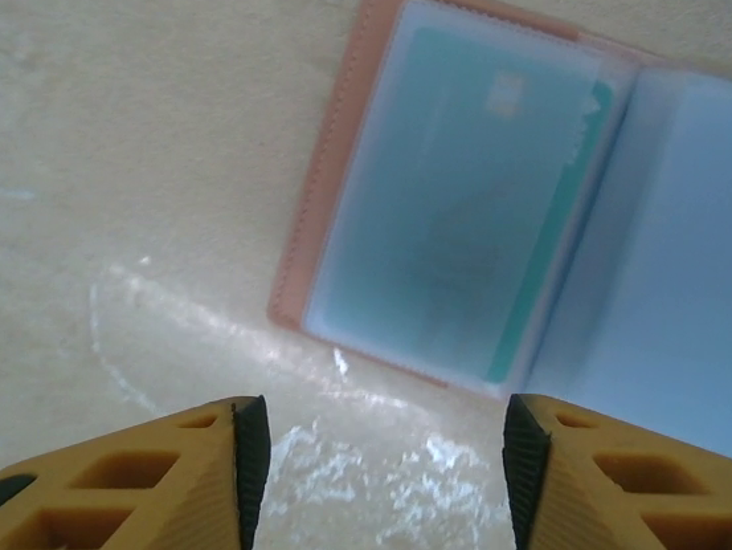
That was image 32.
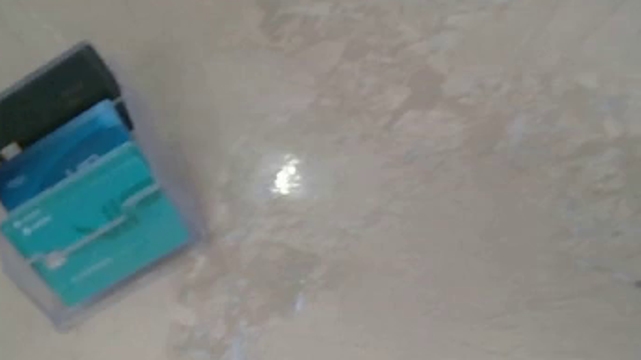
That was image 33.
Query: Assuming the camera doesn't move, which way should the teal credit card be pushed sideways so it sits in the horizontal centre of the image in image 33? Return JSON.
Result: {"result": "right"}
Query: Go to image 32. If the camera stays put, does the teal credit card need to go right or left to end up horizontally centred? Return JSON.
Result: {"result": "left"}
